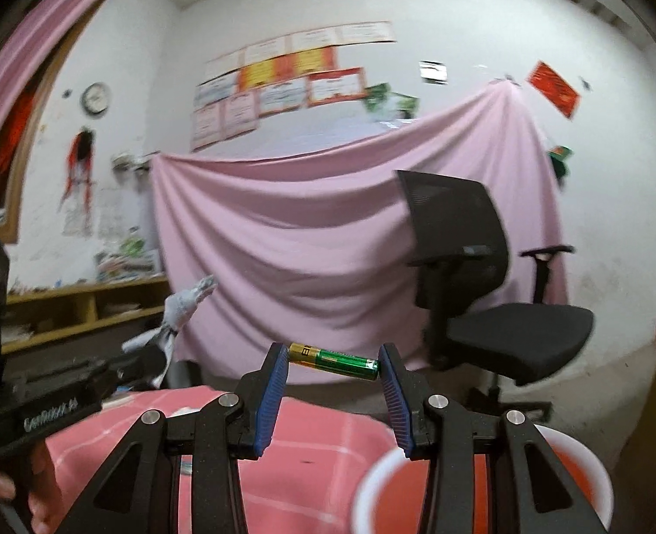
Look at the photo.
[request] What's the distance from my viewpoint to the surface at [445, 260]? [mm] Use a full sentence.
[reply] The camera's distance to the surface at [445, 260] comes out to 535 millimeters.
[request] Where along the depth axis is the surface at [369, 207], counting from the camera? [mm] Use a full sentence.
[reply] Measured from the camera, the surface at [369, 207] is 1026 millimeters away.
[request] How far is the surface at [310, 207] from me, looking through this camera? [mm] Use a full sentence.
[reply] From where the picture was taken, the surface at [310, 207] is about 1053 millimeters away.
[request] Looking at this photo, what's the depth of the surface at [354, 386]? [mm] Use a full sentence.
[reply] The z-distance from the camera to the surface at [354, 386] is 1071 millimeters.
